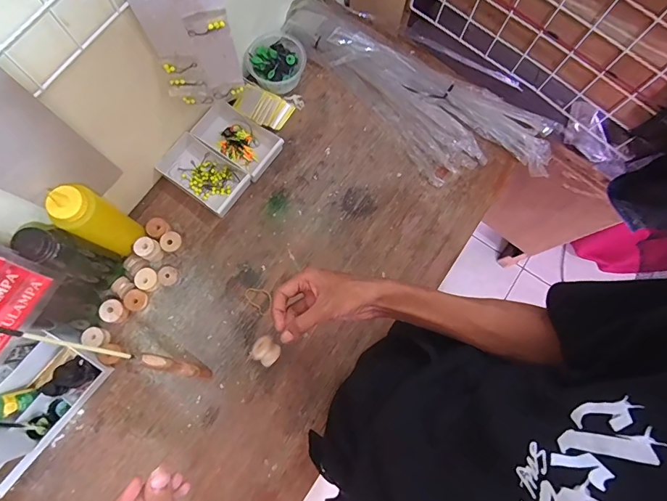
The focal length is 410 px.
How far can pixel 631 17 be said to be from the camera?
1.884 ft

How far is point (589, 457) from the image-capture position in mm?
241

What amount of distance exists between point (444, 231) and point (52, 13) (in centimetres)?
59.2

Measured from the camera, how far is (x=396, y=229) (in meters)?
0.696

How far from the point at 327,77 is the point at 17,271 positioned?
0.571 meters

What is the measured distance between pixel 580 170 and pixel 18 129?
94.4cm

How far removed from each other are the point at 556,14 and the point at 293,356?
66.8 cm

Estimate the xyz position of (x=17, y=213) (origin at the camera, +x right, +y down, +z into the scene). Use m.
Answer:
(-0.396, -0.046, 0.501)

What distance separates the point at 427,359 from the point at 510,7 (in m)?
0.579

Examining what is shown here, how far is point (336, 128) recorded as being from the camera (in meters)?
0.731

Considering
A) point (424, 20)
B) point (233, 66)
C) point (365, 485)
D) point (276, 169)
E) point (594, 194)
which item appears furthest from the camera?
point (594, 194)

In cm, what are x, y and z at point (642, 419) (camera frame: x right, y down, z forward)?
(17.8, 9.7, 23.6)

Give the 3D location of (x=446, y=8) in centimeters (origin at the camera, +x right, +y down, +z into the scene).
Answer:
(20.7, -44.1, 74.2)

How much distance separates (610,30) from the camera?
0.604 m

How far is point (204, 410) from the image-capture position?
61.7 cm

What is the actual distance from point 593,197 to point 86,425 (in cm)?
104.5

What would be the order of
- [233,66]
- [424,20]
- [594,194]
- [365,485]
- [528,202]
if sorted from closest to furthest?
[365,485] → [233,66] → [424,20] → [594,194] → [528,202]

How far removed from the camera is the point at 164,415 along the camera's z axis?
0.610 meters

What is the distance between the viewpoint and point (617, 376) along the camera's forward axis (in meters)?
0.281

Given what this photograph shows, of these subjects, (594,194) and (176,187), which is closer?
(176,187)

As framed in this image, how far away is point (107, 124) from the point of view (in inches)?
21.28

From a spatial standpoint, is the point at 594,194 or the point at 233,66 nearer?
the point at 233,66
